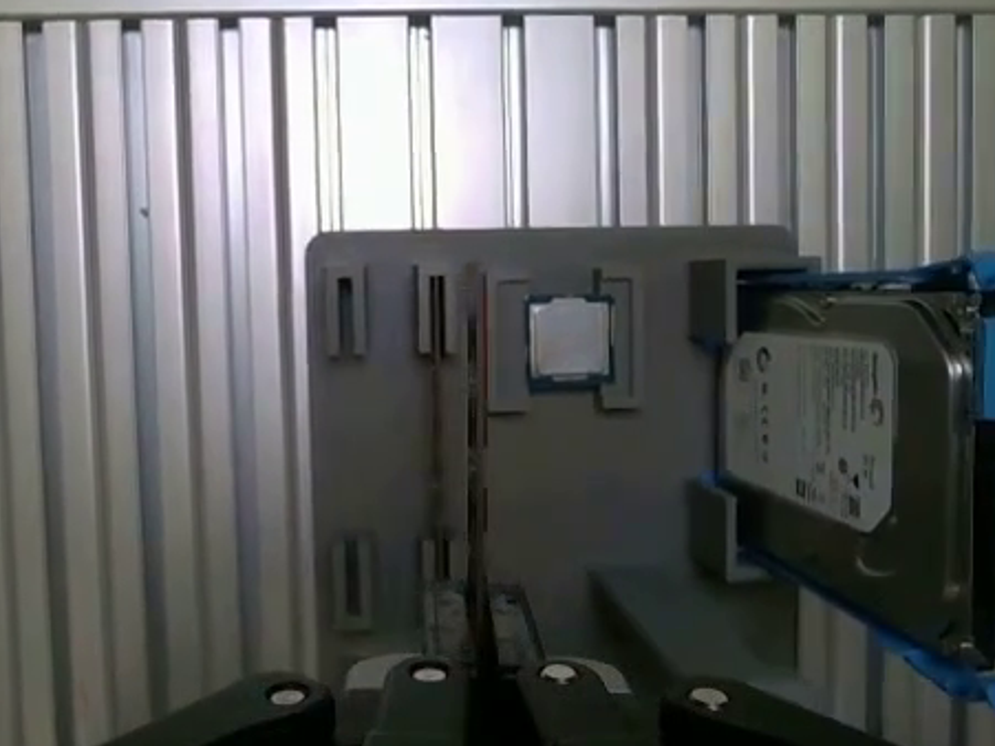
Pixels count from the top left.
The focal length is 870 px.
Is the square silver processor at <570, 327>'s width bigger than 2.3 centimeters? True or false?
true
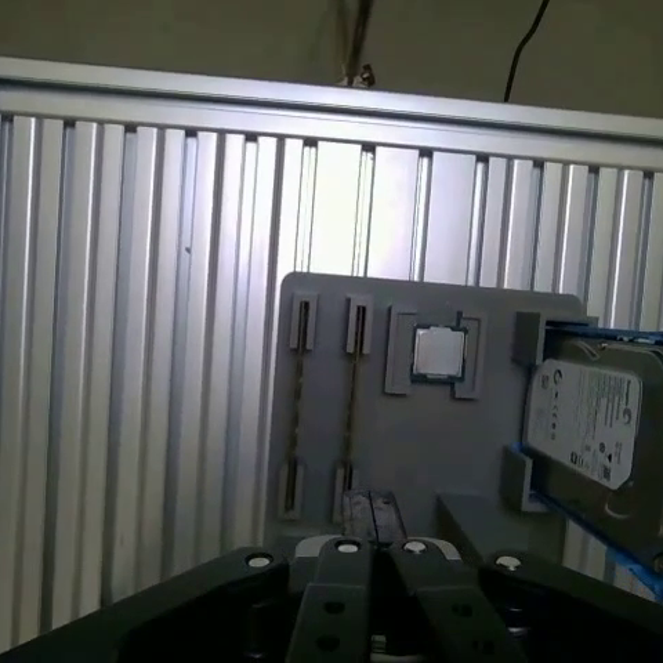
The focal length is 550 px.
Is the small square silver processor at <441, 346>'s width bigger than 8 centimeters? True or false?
false
